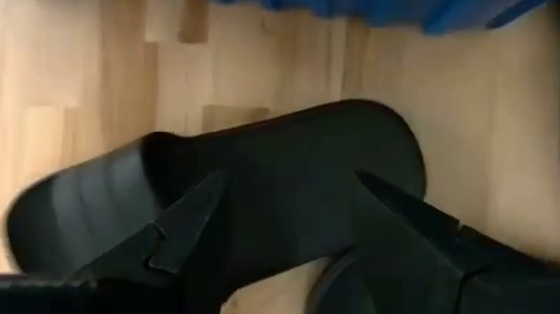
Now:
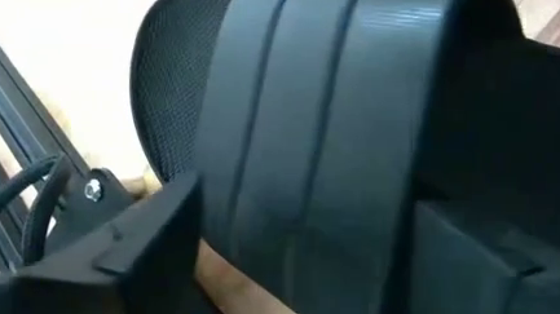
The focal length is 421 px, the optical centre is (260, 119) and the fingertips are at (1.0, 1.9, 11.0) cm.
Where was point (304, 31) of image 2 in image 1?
[94, 191]
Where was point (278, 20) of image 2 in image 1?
[80, 191]
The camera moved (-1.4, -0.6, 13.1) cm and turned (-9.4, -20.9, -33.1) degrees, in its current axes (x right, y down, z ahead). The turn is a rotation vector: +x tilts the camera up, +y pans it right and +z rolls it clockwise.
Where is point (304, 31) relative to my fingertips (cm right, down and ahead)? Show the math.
In image 1: (94, 191)
Lens distortion: small
Corrected for the turn = (94, 191) rotated by (9.4, 20.9, 33.1) degrees = (256, 69)
Shift in x = 256 − 304 = -48 px
Pixels from centre = 256 − 260 = -4 px
Depth = (focal length × move right − pixels from centre × move ahead) ÷ shift = (421 × (-1.4) − (-4) × 13.1) ÷ (-48) = (-589.4 − (-52.4)) ÷ (-48) = -537 ÷ (-48) = 11.2 cm
Right of the camera = (x − centre x) × depth ÷ focal length = (304 − 260) × 11.2 ÷ 421 = 1.2 cm
Down from the camera = (y − centre y) × depth ÷ focal length = (31 − 119) × 11.2 ÷ 421 = -2.3 cm
Offset = (right, down, depth) − fingertips = (1.2, -2.3, 11.2) − (1.0, 1.9, 11.0) = (0.2, -4.2, 0.2) cm
Between the fingers? no
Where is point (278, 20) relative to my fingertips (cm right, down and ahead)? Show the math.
In image 1: (80, 191)
Lens distortion: small
Corrected for the turn = (80, 191) rotated by (9.4, 20.9, 33.1) degrees = (246, 62)
Shift in y = 62 − 20 = 42 px
Pixels from centre = 62 − 119 = -57 px
Depth = (focal length × move down − pixels from centre × move ahead) ÷ shift = (421 × (-0.6) − (-57) × 13.1) ÷ 42 = (-252.6 − (-746.7)) ÷ 42 = 494.1 ÷ 42 = 11.8 cm
Right of the camera = (x − centre x) × depth ÷ focal length = (278 − 260) × 11.8 ÷ 421 = 0.5 cm
Down from the camera = (y − centre y) × depth ÷ focal length = (20 − 119) × 11.8 ÷ 421 = -2.8 cm
Offset = (right, down, depth) − fingertips = (0.5, -2.8, 11.8) − (1.0, 1.9, 11.0) = (-0.5, -4.7, 0.8) cm
Between the fingers? no
